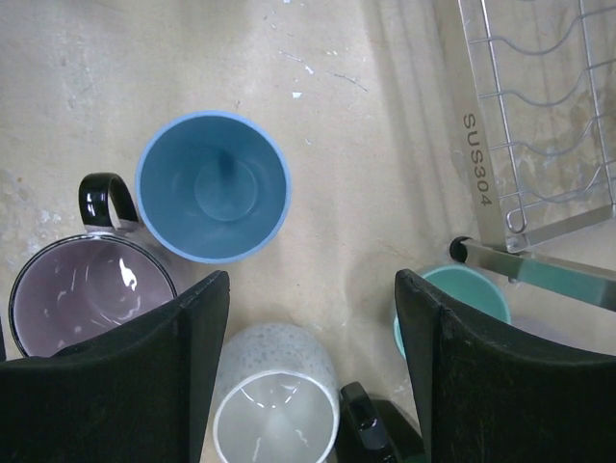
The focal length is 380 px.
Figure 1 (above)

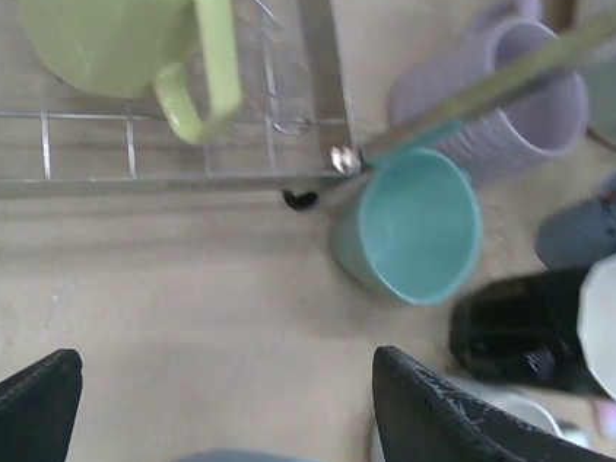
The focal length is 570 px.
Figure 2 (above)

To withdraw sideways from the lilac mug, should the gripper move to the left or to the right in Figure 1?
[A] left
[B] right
B
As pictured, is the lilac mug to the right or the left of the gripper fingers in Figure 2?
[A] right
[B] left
A
